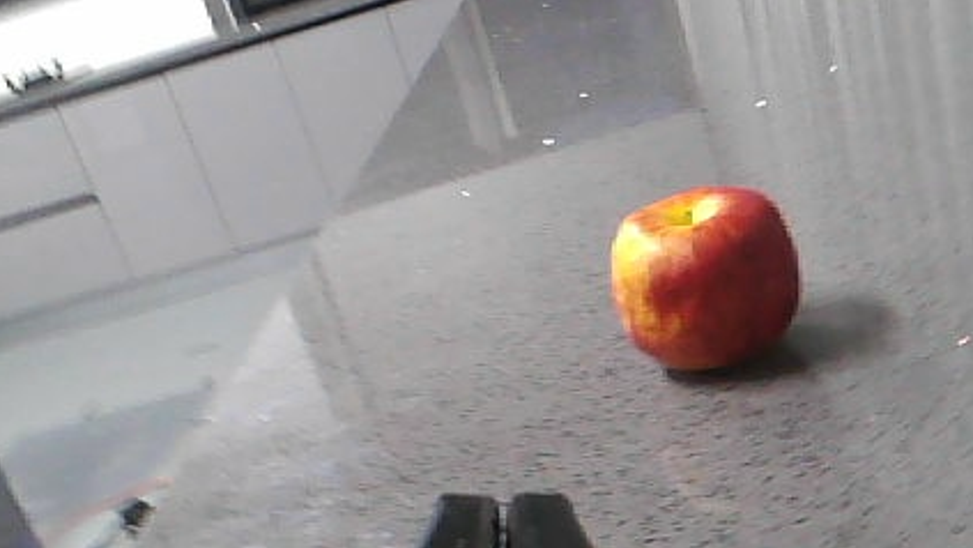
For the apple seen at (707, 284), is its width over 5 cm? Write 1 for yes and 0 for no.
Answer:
1
